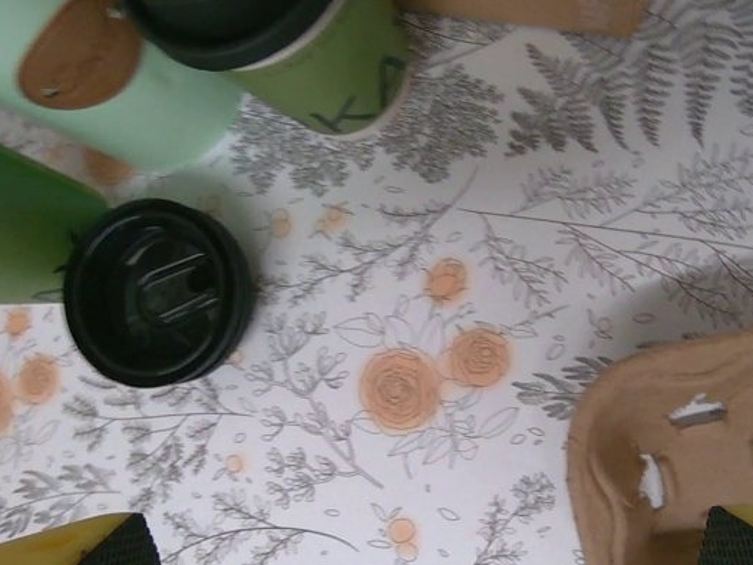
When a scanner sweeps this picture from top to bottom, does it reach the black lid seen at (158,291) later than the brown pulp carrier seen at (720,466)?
no

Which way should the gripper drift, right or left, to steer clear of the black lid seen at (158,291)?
right

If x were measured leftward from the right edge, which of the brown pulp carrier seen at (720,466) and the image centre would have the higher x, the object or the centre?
the centre

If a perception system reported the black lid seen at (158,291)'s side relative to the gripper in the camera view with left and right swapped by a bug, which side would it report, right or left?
right

